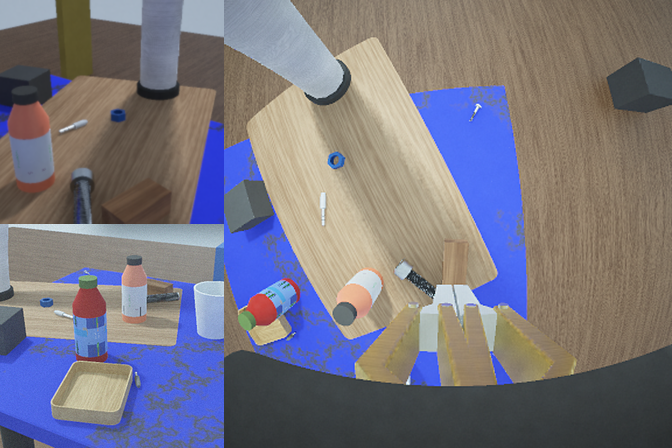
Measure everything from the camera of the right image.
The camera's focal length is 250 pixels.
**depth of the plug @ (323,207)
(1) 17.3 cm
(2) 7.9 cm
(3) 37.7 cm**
(3)

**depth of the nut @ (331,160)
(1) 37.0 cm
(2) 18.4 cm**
(1)

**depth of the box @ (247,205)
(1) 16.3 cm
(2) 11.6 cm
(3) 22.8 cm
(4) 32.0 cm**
(4)

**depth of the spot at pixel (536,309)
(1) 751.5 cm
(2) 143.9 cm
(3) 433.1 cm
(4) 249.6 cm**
(2)

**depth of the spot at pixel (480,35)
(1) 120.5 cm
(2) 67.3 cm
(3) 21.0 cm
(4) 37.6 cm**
(1)

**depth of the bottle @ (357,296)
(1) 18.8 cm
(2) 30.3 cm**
(2)

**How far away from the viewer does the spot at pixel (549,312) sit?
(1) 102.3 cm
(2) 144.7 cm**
(2)

